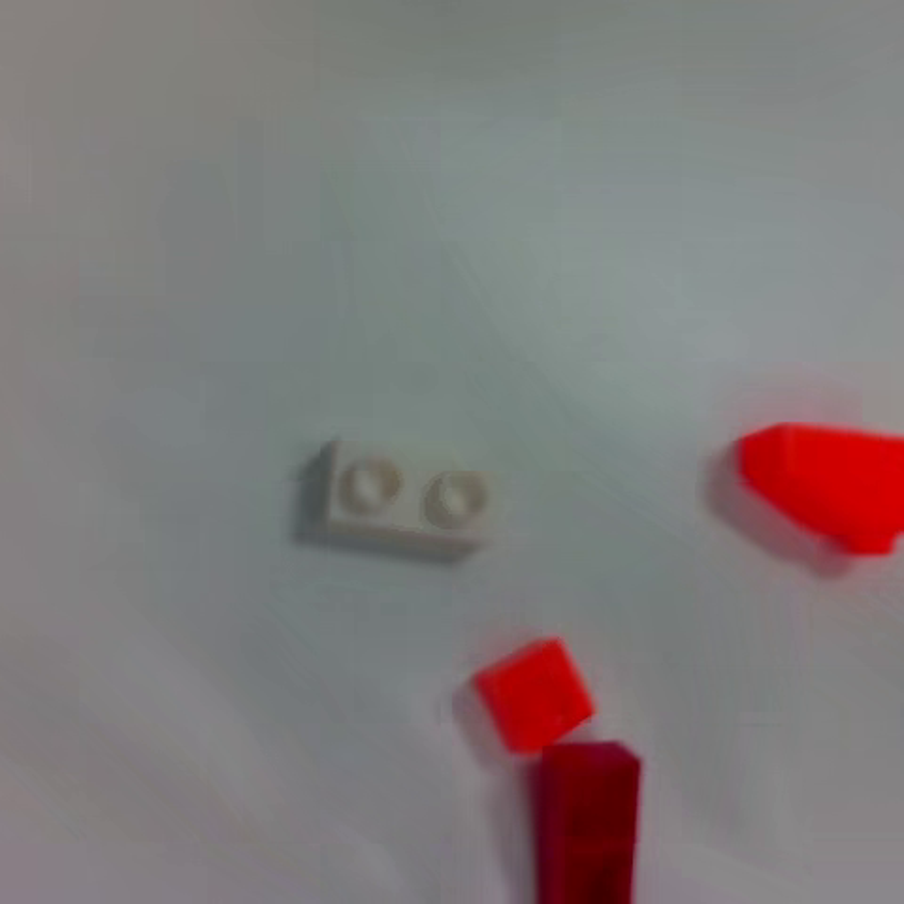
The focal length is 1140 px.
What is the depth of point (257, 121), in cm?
21.7
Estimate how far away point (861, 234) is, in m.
0.252
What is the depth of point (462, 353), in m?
0.220
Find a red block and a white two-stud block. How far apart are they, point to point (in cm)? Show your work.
Red block: pixel (535, 695), depth ≈ 20.4 cm
White two-stud block: pixel (400, 498), depth ≈ 20.1 cm
Offset across the image ≈ 4.3 cm
Depth offset = 20.4 - 20.1 = 0.3 cm
Distance = √(offset across the image² + depth offset²) = √(4.3² + 0.3²) = 4.3 cm
